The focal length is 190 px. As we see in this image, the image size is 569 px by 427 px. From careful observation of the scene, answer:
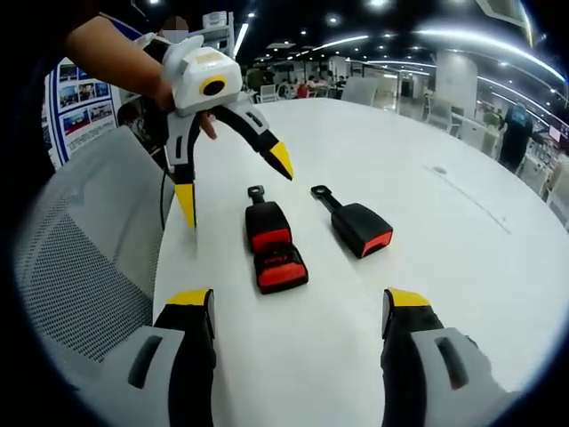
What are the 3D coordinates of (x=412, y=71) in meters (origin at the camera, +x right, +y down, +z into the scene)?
(3.480, -3.920, 3.376)

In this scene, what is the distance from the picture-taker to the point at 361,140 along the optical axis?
0.52 meters

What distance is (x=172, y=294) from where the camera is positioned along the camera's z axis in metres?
0.17

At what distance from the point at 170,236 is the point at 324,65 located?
6.66m

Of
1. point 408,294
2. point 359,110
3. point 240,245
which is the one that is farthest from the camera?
point 359,110

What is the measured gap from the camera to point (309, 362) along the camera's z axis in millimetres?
119

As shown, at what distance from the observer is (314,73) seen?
4.88m

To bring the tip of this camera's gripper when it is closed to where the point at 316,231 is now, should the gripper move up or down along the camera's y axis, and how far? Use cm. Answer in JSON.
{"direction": "up", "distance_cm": 3.3}

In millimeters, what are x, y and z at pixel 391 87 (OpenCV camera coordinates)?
(2926, -3529, 4020)

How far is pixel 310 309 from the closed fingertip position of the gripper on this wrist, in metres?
0.05

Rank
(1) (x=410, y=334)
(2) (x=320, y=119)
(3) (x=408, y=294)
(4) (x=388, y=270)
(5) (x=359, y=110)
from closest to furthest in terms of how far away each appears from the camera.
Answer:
(1) (x=410, y=334)
(3) (x=408, y=294)
(4) (x=388, y=270)
(2) (x=320, y=119)
(5) (x=359, y=110)

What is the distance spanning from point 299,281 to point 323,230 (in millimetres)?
87

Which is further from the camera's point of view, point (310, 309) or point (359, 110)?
point (359, 110)

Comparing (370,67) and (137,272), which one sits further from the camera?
(370,67)

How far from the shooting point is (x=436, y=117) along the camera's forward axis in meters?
2.01

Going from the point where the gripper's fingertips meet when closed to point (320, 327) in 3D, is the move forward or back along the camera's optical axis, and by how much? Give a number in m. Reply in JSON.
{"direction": "forward", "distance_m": 0.020}

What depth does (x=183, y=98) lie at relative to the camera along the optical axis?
135mm

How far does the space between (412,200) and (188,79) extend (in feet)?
1.17

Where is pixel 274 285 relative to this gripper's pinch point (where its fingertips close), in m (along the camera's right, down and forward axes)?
(-0.020, 0.010, 0.042)

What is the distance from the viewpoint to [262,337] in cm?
14.1

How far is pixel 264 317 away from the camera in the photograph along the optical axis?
15.7 centimetres

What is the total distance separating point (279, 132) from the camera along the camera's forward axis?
63.5 centimetres

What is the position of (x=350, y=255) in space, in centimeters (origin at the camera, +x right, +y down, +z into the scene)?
(7.0, 5.4, 20.7)

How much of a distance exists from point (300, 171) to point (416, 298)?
317 millimetres

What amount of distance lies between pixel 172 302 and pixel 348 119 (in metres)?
0.90

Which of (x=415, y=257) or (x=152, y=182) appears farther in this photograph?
(x=152, y=182)

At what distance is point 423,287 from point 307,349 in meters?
0.14
